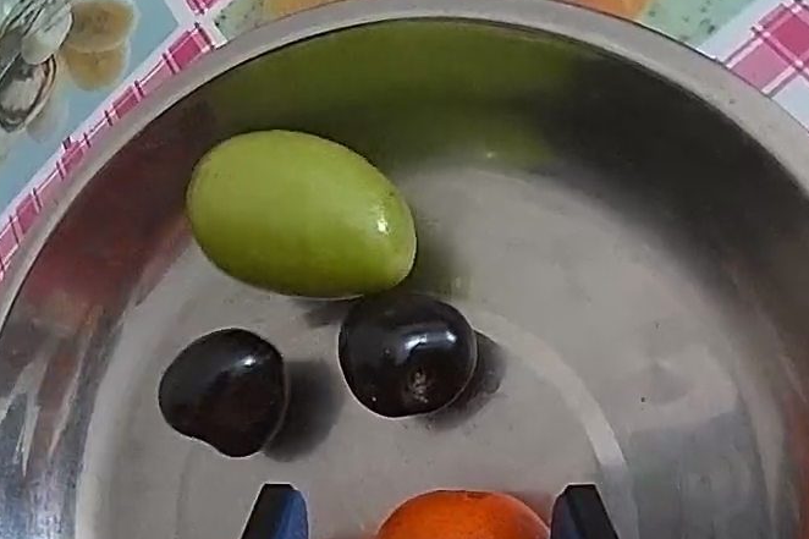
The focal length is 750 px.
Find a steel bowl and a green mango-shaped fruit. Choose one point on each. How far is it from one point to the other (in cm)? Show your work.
Steel bowl: at (708, 331), depth ≈ 14.2 cm
Green mango-shaped fruit: at (287, 210), depth ≈ 15.0 cm
Difference in the image plane ≈ 8.8 cm
Depth difference = 15.0 − 14.2 = 0.8 cm
Distance = √(difference in the image plane² + depth difference²) = √(8.8² + 0.8²) = 8.8 cm
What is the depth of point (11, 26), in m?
0.26
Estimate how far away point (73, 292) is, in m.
0.18
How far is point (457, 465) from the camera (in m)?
0.16
